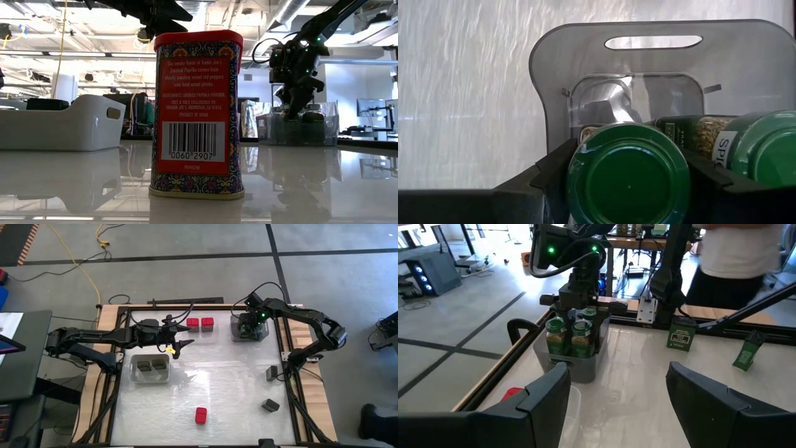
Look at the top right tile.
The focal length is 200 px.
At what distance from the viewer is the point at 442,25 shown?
186 mm

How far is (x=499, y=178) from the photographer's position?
18.1 centimetres

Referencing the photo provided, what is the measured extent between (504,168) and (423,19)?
0.16 m

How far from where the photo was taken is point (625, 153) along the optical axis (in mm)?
68

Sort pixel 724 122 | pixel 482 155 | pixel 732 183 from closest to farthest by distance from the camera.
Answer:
1. pixel 732 183
2. pixel 724 122
3. pixel 482 155

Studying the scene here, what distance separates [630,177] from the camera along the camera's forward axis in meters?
0.07

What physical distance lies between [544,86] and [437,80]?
13.1cm

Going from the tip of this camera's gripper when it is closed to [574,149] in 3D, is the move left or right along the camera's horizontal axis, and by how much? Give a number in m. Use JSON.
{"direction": "left", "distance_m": 0.022}

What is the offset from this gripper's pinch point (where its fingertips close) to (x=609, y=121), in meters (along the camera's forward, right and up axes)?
(0.073, -0.001, 0.011)

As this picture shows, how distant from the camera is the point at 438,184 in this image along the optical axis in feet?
0.59

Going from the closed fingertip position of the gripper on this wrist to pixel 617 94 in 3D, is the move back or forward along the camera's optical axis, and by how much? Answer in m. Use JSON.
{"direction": "forward", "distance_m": 0.073}

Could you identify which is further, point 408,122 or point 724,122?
point 408,122

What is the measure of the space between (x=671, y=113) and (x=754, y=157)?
110 millimetres

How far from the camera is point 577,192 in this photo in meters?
0.07

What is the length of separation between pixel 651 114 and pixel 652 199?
12.2 cm

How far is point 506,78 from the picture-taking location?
0.18m

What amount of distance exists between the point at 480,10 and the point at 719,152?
224 mm

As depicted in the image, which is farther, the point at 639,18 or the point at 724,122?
the point at 639,18

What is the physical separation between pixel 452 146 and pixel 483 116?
0.128 feet

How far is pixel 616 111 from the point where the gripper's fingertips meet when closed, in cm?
7.6

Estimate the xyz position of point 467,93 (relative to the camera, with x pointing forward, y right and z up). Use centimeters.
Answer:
(18.4, -12.2, 1.8)

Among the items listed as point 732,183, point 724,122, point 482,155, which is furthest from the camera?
point 482,155

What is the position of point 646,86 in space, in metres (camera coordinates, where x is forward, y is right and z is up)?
(0.182, 0.043, 0.025)

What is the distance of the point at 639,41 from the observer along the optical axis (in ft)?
0.61

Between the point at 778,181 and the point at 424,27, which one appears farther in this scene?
the point at 424,27

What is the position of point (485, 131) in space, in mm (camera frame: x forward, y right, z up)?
(182, -104, -17)

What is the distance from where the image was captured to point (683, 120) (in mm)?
123
